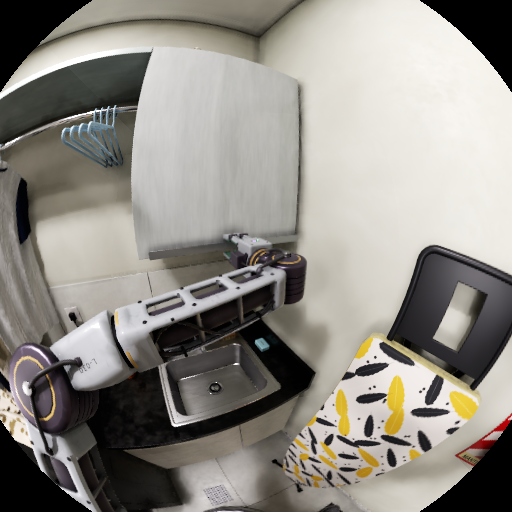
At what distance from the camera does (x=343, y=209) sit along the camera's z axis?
46.0 cm

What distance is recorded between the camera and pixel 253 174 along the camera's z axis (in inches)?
19.41

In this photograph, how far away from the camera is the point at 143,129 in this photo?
309 millimetres

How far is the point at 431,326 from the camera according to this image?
21.4 centimetres

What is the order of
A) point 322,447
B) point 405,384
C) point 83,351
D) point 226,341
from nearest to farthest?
point 83,351 < point 405,384 < point 322,447 < point 226,341

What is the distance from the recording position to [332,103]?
0.385 meters

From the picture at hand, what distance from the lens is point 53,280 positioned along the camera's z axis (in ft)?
1.515

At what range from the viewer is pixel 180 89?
308 millimetres

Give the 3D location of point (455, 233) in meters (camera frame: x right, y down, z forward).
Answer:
(0.397, -0.045, 0.205)

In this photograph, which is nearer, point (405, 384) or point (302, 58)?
point (405, 384)

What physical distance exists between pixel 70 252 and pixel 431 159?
3.983 ft

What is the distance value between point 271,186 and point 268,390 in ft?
2.625

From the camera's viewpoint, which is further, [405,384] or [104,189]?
[104,189]

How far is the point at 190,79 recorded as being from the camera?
30.6 cm

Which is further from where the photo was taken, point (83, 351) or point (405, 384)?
point (405, 384)

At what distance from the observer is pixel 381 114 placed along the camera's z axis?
0.278 meters

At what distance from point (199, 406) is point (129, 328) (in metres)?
0.849

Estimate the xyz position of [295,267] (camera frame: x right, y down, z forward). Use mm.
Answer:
(61, 18, 277)

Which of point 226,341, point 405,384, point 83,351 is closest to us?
point 83,351

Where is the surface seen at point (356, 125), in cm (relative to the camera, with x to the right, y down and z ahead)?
(27.0, -35.0, 35.0)

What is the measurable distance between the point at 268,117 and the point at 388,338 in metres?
0.673

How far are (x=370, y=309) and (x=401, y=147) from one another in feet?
1.373

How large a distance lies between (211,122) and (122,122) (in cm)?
47.6
